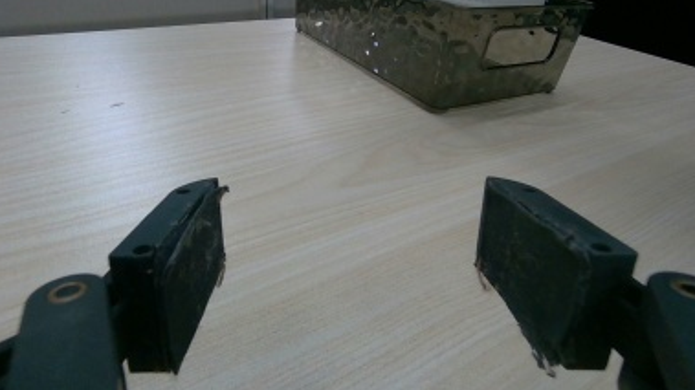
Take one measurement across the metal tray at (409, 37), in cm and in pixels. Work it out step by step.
Physical span ≈ 29.1 cm
Edges: (297, 5), (563, 67)
Span in the image = √((563 - 297)² + (67 - 5)²) = 273 px
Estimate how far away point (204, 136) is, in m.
0.267
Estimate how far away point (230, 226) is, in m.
0.196
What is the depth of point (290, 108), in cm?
31.3
